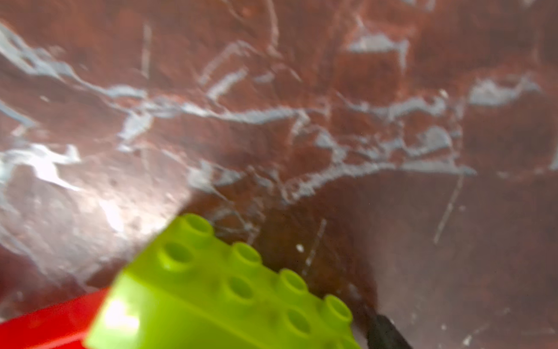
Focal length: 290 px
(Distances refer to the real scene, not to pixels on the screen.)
[request] What's the spatial distance between the spot at pixel (424, 13) and the spot at pixel (465, 237)?
[reply] 6.3 centimeters
[request] What's the spatial distance between the spot at pixel (122, 156) and the spot at pixel (360, 44)?
[reply] 7.4 centimeters
[request] What's the spatial distance between the spot at pixel (328, 146) and the spot at pixel (114, 326)?
[reply] 6.4 centimeters
[request] The spot at pixel (465, 237) — depth?
[reply] 8.9 centimeters
